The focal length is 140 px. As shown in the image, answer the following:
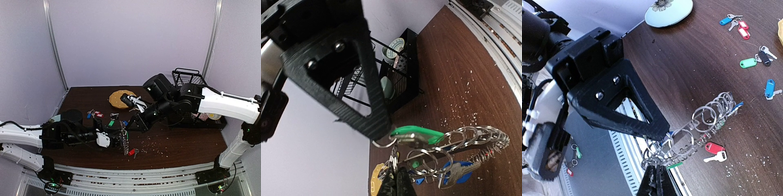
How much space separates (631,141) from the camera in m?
0.380

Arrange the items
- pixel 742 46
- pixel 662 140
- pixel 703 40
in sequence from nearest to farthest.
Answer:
pixel 662 140, pixel 742 46, pixel 703 40

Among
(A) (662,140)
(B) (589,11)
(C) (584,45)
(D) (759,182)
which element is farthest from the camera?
(B) (589,11)

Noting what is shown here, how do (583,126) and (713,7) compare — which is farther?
(583,126)

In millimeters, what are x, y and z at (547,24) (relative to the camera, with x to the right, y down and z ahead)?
(-129, -88, 117)

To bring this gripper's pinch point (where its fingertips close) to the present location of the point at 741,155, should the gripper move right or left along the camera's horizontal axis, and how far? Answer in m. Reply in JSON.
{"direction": "right", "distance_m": 0.192}

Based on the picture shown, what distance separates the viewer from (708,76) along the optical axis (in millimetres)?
338

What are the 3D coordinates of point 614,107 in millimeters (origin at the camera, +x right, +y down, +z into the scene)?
(-41, 11, 137)

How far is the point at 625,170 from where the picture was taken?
358 mm

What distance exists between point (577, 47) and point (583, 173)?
513mm

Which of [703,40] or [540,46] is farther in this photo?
[703,40]

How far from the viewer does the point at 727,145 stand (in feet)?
0.888

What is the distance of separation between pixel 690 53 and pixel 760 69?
20.4 centimetres

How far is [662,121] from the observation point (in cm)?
11.7

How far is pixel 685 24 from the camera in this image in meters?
0.422

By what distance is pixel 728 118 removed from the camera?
28.6 centimetres

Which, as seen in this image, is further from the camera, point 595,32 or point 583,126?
point 583,126

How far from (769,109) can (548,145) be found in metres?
0.390

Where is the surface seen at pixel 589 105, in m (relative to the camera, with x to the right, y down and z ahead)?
(-0.051, 0.007, 0.102)

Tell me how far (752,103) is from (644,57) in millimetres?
357

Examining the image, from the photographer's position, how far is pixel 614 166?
0.379 metres

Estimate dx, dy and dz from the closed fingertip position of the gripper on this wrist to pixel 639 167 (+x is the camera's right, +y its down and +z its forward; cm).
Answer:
(-4.2, 14.0, 25.2)

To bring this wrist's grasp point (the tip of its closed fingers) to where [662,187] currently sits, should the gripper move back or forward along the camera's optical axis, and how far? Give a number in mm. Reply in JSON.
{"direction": "back", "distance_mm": 28}

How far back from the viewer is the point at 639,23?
0.530 m

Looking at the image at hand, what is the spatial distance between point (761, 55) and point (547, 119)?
44.1 centimetres

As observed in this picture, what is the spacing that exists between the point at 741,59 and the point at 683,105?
7.96 inches

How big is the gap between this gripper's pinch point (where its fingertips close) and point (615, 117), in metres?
0.052
